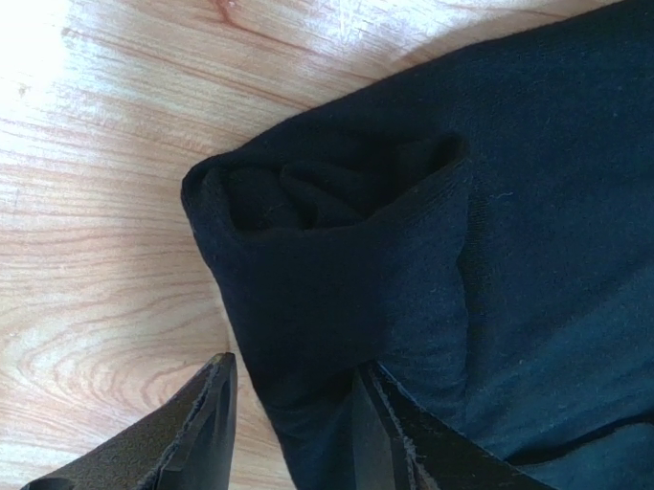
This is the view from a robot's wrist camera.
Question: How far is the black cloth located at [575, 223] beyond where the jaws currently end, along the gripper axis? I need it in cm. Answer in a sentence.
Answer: The fingertips would draw even with the black cloth after a forward move of 2.1 centimeters.

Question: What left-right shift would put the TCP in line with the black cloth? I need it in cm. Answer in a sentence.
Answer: Laterally, the black cloth lies away from the gripper tips by 6.4 centimeters right.

